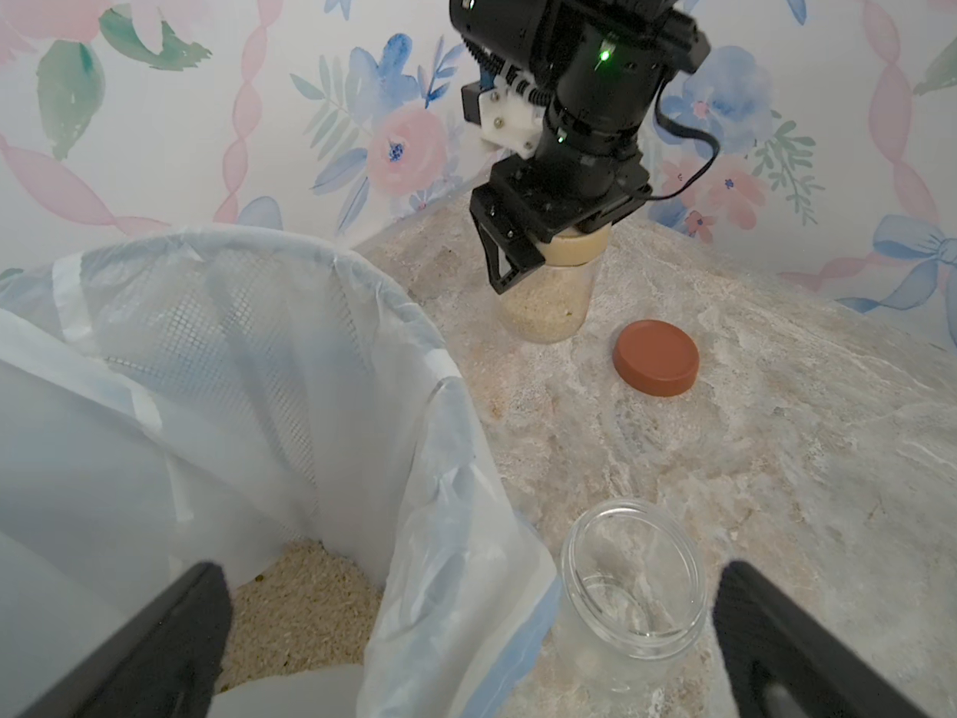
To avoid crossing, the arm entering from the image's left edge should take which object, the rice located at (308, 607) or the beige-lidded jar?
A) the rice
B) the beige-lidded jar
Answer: A
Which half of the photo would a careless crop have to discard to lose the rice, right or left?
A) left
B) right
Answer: A
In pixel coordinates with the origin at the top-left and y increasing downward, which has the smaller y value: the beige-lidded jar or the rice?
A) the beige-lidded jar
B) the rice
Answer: A
